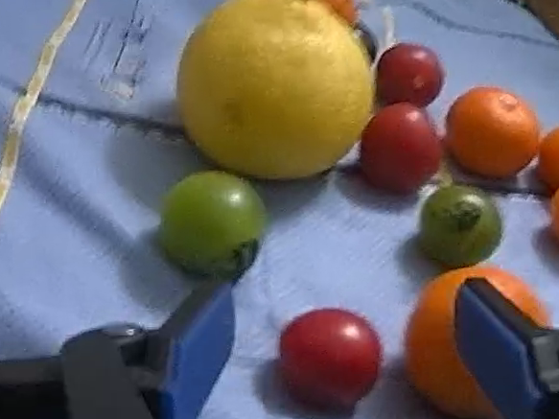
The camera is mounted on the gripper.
<question>Jaw opening for the red tomato near (330, 351)? Reply in plain English.</question>
<answer>Around 2.6 centimeters, I'd say.</answer>
<question>need width of the large yellow citrus
Reply in plain English.</question>
<answer>Something like 6.3 centimeters.</answer>
<question>Is the green tomato near (213, 213)'s width under 6 centimeters?</question>
<answer>yes</answer>
<question>How far is the green tomato near (213, 213) from me, looking through this camera? Reply in plain English.</question>
<answer>It's about 18.9 centimeters away.</answer>
